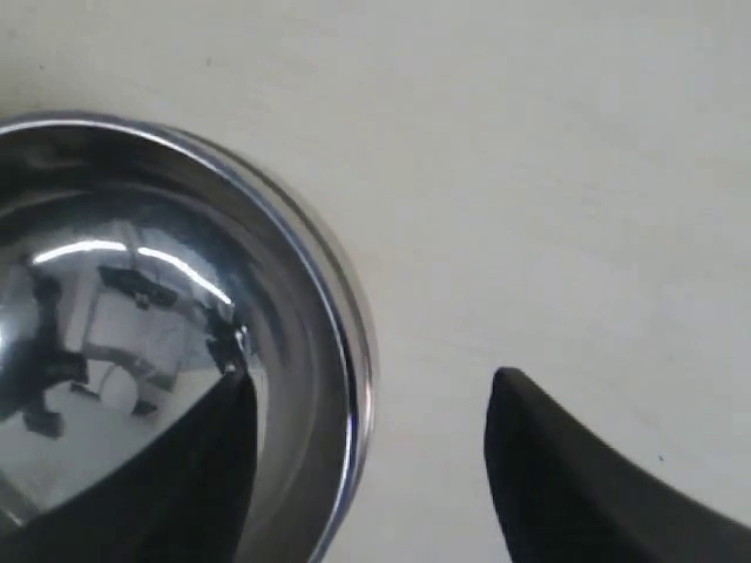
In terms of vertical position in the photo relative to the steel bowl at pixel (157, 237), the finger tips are further down.
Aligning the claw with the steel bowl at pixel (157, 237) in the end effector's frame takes 5.9 cm to the left and 2.1 cm up.
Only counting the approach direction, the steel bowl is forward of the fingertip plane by 5.2 cm.
